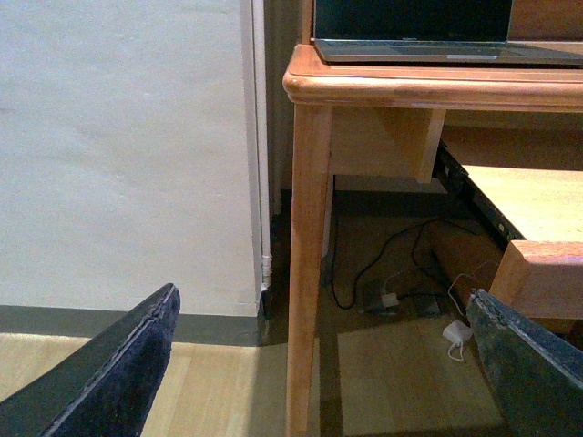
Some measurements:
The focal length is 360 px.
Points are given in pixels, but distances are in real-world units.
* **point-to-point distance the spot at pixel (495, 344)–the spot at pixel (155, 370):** 3.3 inches
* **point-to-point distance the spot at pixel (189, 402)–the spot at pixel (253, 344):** 8.5 inches
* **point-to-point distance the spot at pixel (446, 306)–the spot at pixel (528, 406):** 44.9 inches
